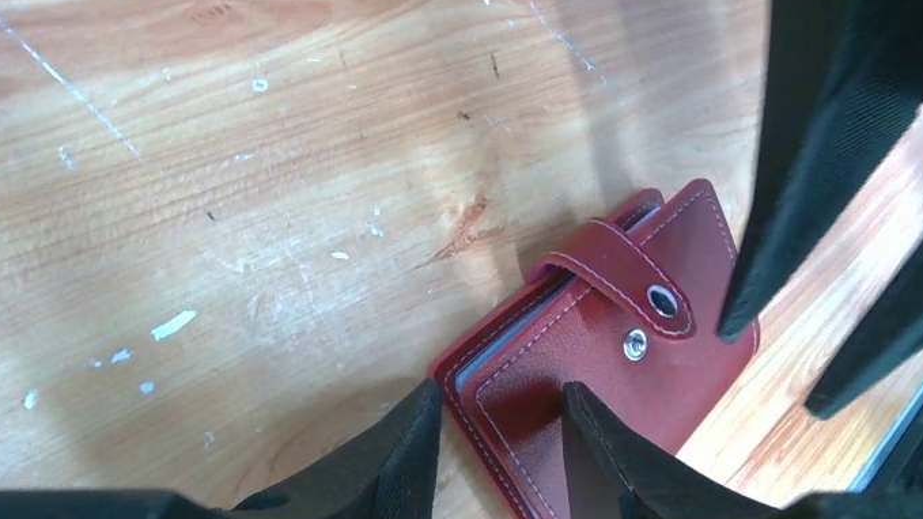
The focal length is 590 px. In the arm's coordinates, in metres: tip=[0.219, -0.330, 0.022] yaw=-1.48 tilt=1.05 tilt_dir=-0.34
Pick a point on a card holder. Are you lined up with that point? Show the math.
Card holder: at (606, 322)
Going straight down, the gripper lands at: (504, 391)
Gap right in the image ≈ 0.026 m
Gap up in the image ≈ 0.018 m
Image right, in the arm's axes = (cos(yaw), sin(yaw)) = (cos(-1.48), sin(-1.48)) = (0.091, -0.996)
Image up, in the arm's axes = (-sin(yaw), cos(yaw)) = (0.996, 0.091)
Move = gap right · image right + gap up · image up = 0.026 · (0.091, -0.996) + 0.018 · (0.996, 0.091) = (0.020, -0.024) m
Goal = tip + move = (0.219, -0.330) + (0.020, -0.024) = (0.239, -0.354) m
Distance to move = √(0.020² + (-0.024)²) = 0.031 m
Lined up (within 0.02 m)? 0.031 ≥ 0.02, so no
